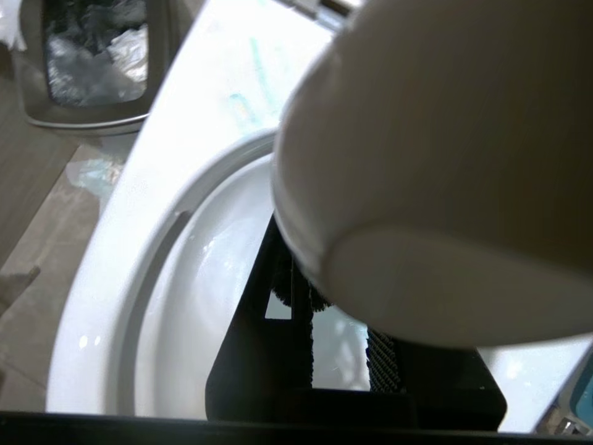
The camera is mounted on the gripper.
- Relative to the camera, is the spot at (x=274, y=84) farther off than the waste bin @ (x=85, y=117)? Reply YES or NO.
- NO
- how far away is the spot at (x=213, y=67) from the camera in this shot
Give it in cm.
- ~31.2 cm
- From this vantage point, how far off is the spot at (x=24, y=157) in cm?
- ~63.3 cm
